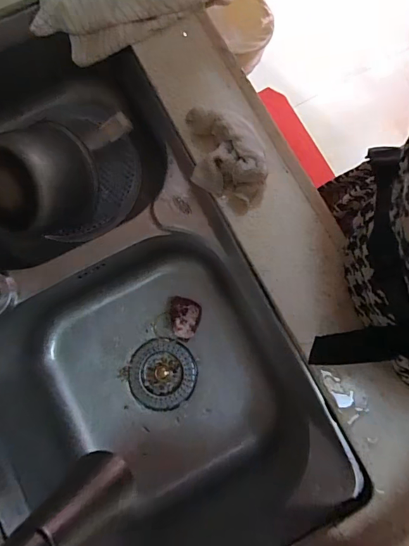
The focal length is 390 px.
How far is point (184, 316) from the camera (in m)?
0.60
